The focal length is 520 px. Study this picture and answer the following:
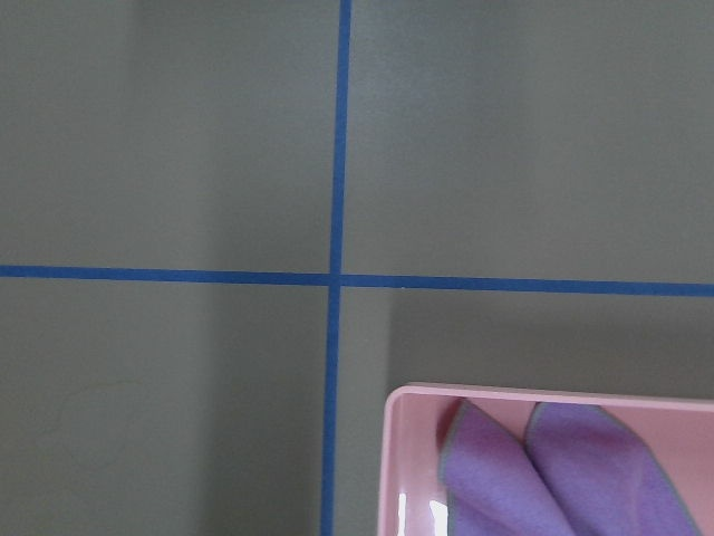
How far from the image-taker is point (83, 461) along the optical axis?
1.394 ft

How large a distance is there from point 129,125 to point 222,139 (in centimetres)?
8.5

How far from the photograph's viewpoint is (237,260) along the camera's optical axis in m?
0.43

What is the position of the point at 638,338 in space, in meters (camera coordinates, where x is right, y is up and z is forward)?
(0.221, -0.057, 0.406)

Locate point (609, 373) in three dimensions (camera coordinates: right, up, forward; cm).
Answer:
(19.8, -8.4, 40.5)

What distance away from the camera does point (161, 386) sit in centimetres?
42.7

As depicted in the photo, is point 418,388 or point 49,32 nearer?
point 418,388

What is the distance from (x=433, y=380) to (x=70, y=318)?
0.31m

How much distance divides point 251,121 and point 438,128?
0.16m

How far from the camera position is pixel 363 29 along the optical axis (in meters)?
0.45

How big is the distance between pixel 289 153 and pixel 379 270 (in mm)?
127

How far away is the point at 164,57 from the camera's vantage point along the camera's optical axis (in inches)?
18.02

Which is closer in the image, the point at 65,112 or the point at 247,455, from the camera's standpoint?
the point at 247,455

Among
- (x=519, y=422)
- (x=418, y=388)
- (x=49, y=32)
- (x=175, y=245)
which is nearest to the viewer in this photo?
(x=418, y=388)

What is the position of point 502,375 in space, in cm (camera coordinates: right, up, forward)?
(11.5, -8.7, 41.2)

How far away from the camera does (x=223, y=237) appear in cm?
43.7

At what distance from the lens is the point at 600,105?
42.5 cm

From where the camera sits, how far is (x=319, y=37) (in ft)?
1.47

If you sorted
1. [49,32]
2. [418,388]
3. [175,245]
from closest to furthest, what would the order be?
1. [418,388]
2. [175,245]
3. [49,32]

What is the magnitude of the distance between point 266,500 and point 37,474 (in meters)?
0.19

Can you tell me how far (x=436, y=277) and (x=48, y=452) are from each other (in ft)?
1.16

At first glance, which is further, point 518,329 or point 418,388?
point 518,329

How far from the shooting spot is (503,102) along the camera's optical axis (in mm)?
431
